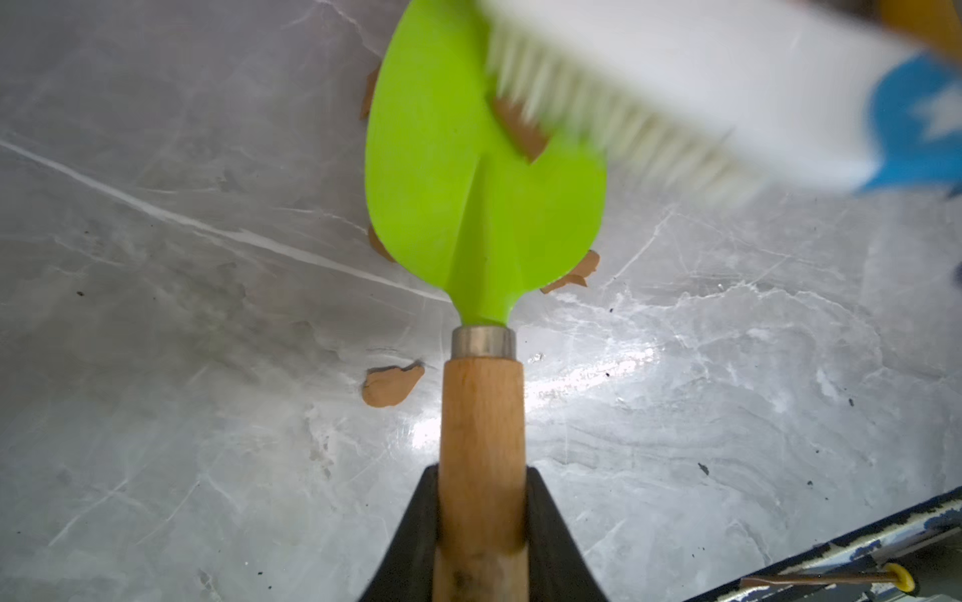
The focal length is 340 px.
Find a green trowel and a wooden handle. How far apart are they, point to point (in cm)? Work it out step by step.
Green trowel: pixel (489, 222), depth: about 9.6 cm
Wooden handle: pixel (482, 550), depth: about 7.0 cm
Offset across the image: about 6.9 cm
Depth offset = 9.6 - 7.0 = 2.6 cm
Distance = sqrt(offset across the image^2 + depth offset^2) = sqrt(6.9^2 + 2.6^2) = 7.4 cm
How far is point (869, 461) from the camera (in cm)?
20.9
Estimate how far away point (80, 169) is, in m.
0.15
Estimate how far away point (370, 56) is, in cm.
15.3
